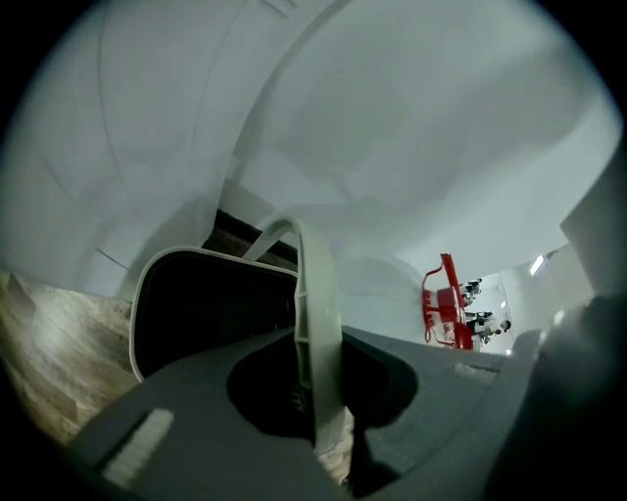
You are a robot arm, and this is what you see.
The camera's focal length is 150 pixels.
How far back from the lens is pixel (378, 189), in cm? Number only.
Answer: 27.0
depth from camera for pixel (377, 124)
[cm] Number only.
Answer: 17.0
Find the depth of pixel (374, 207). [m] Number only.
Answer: 0.310
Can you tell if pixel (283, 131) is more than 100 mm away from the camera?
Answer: Yep
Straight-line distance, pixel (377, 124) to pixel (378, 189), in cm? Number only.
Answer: 12.3
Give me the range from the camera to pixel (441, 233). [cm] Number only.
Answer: 32.8
